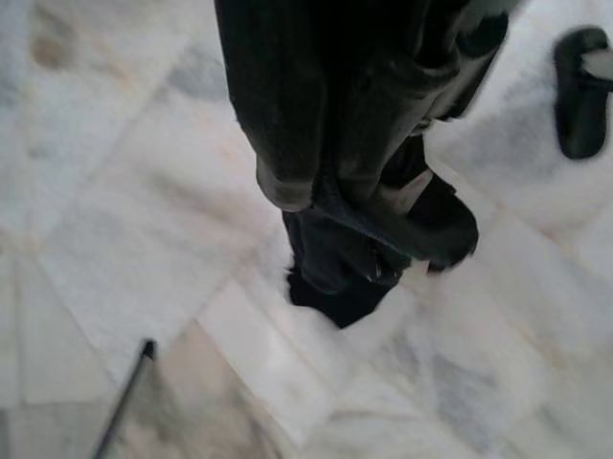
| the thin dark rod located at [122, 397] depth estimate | 61.4 centimetres |
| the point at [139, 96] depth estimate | 66.1 centimetres |
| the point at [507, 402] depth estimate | 62.0 centimetres |
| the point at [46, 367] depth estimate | 75.6 centimetres |
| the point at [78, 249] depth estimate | 70.5 centimetres |
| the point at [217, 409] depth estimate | 68.9 centimetres |
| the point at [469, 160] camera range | 59.2 centimetres |
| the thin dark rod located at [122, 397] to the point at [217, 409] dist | 16.6 centimetres |
